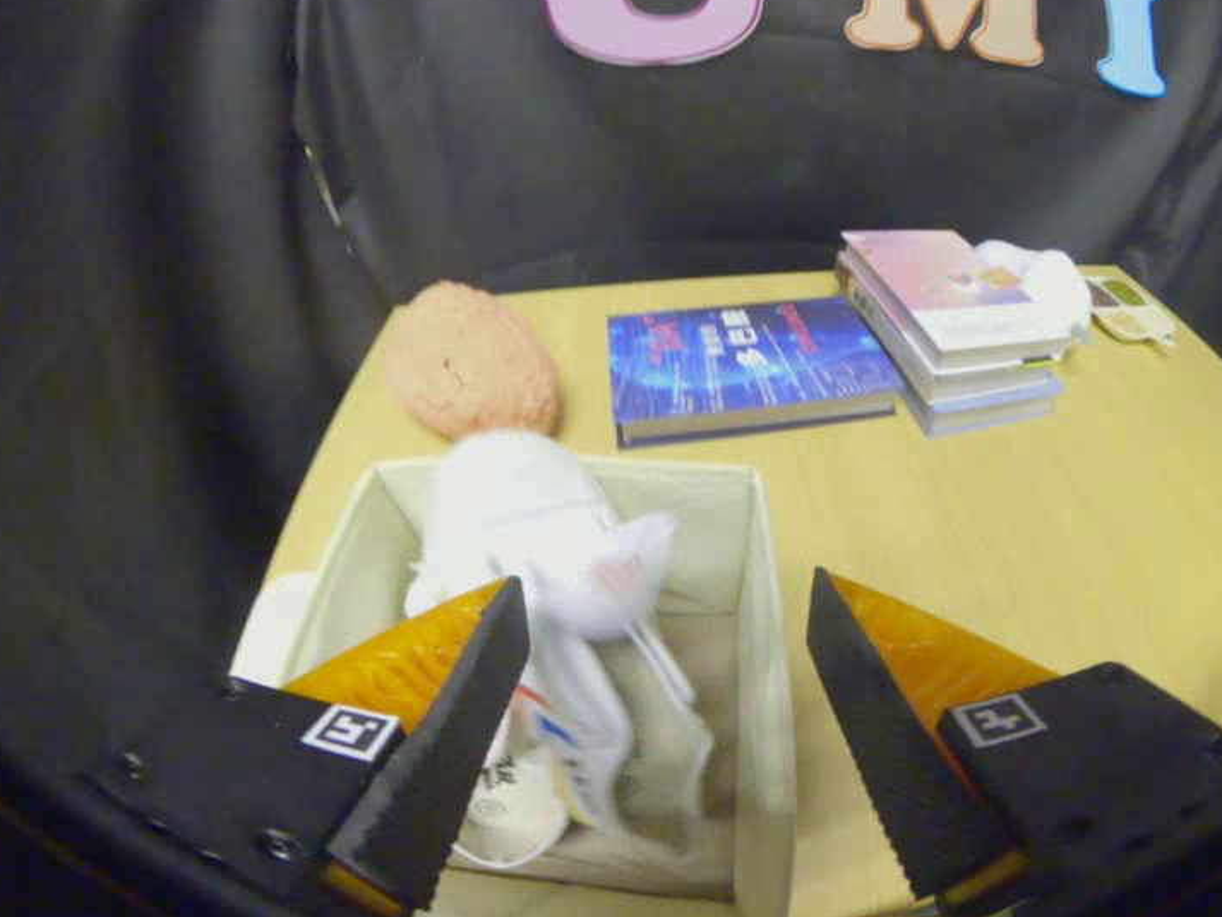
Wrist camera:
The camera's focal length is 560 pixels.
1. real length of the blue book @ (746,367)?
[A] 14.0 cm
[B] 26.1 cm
[B] 26.1 cm
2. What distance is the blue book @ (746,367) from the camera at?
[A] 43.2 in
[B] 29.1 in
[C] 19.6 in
[C] 19.6 in
